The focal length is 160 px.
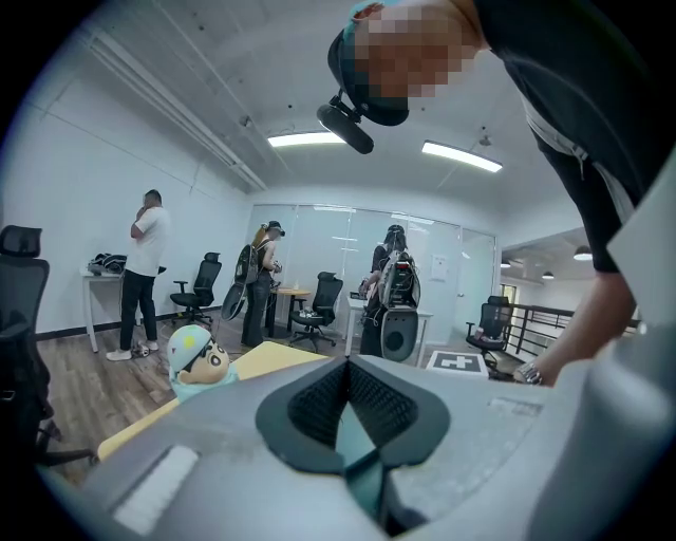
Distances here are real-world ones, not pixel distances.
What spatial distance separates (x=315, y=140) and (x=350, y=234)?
1.505 meters

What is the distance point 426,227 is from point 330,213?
1.691 meters

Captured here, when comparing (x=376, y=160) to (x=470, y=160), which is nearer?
(x=470, y=160)

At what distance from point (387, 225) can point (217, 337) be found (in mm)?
3010

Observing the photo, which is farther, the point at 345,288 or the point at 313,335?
the point at 345,288

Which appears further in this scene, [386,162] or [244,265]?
[386,162]

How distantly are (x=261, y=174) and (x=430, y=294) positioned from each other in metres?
4.068

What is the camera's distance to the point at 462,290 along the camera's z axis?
2393 mm

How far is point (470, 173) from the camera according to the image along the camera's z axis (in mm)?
2327

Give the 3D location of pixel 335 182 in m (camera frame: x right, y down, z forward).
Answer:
(-0.098, -1.679, 2.717)

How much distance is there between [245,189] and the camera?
283.6 centimetres

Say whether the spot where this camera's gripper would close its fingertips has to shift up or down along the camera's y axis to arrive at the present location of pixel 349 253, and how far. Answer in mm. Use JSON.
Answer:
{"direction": "up", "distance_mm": 385}

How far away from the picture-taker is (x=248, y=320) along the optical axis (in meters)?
1.677

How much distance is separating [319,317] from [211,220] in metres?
2.413

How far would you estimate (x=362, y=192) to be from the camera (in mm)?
2655

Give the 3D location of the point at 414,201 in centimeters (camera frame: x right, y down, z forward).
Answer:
(130.7, -127.0, 254.1)

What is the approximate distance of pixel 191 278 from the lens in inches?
77.19

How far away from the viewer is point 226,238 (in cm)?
257.6

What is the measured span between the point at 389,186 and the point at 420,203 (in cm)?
64.0

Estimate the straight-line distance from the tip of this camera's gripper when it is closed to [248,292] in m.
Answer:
1.896

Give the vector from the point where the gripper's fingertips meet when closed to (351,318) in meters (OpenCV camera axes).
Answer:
(0.102, 0.426, 1.521)

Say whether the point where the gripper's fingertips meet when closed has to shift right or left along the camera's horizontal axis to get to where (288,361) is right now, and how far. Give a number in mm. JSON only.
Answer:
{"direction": "left", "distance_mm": 173}

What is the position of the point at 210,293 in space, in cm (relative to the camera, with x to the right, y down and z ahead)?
(-182.4, 28.6, 187.2)

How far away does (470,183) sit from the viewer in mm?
2372

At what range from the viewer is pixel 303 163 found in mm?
2792
